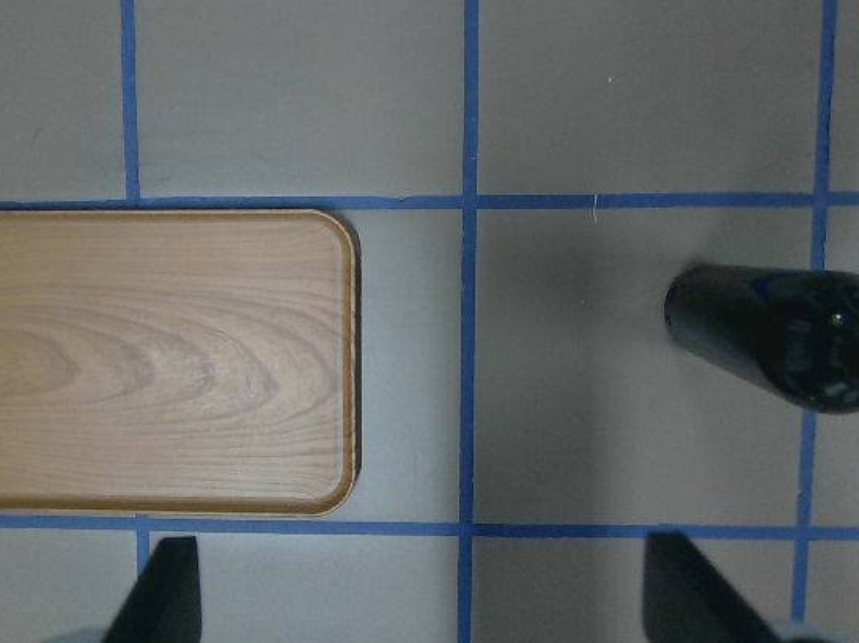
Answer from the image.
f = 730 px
What's the remaining forward stroke to the bottle?
Around 0.20 meters to go.
How far does the arm still need to advance before the fingertips are even with the tray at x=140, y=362?
0.37 meters along the approach axis.
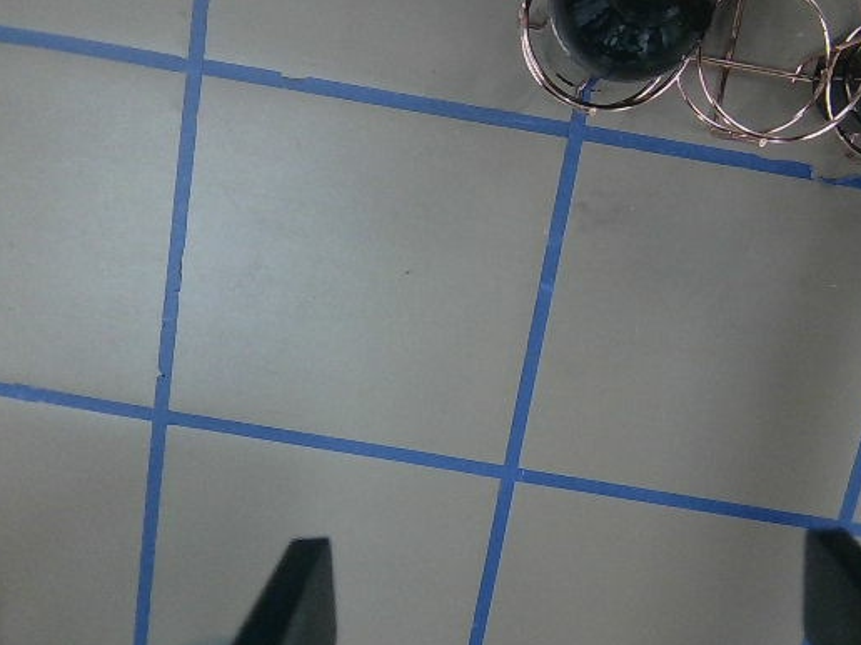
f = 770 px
What's the remaining forward stroke to the bottle at x=653, y=24?
Around 0.16 meters to go.
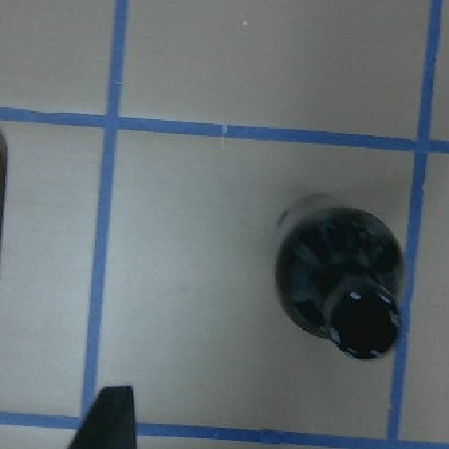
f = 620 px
What's the remaining forward stroke to the bottle at x=341, y=267?
Around 0.14 meters to go.
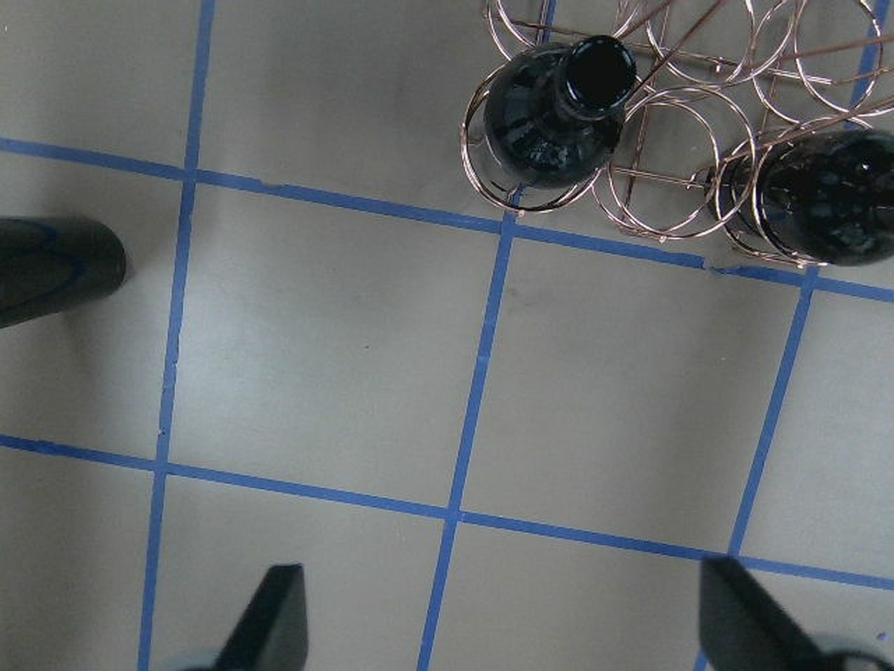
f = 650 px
What's the remaining forward stroke to the bottle at x=545, y=147?
Around 0.16 meters to go.
